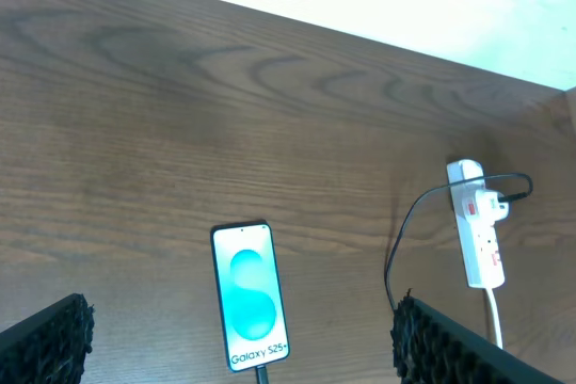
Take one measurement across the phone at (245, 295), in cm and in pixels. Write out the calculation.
True size ≈ 7.3 cm
Edge pixels: (219, 299), (279, 291)
Size in pixels = √((279 − 219)² + (299 − 291)²) = 61 px
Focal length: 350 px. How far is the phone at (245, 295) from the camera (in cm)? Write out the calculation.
Depth = focal length × true size ÷ size in pixels = 350 × 7.3 ÷ 61 = 41.9 cm
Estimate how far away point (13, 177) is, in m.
0.34
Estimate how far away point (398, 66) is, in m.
0.60
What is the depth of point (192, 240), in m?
0.39
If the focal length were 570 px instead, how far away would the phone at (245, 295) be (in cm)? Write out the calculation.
Depth = focal length × true size ÷ size in pixels = 570 × 7.3 ÷ 61 = 68.2 cm
